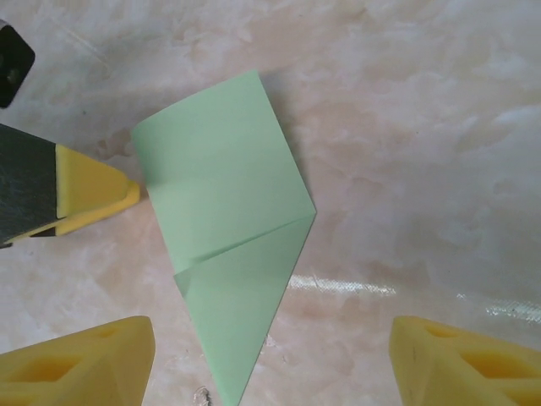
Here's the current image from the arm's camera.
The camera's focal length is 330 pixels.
Input: Depth of the surface at [173, 282] from the viewer? [millimeters]
Output: about 229 mm
Input: I want to know how far the surface at [232, 207] is from the camera. [millimeters]
Output: about 219 mm
Input: How far is the surface at [414, 299] from where the picture was taken? [millimeters]
Output: about 169 mm
Input: Next: the surface at [314, 16] or the surface at [487, 53], which is closer to the camera?
Output: the surface at [487, 53]
Input: How far is the surface at [403, 314] from where the picture was taken? [millimeters]
Output: about 170 mm
Input: The surface at [487, 53] from the surface at [82, 309], distance? [millimeters]
Output: about 323 mm
Input: What's the 3D distance the surface at [314, 16] to the surface at [403, 314]? [millimeters]
Output: about 203 mm
